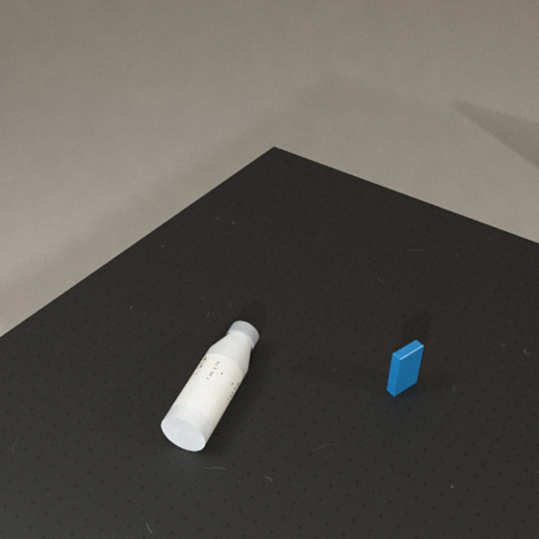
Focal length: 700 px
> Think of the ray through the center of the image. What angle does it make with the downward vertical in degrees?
50 degrees
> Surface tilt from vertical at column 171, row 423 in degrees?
0 degrees
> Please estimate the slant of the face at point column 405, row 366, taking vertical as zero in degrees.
0 degrees
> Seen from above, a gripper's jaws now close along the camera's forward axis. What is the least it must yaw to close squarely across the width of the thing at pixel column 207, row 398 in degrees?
68 degrees
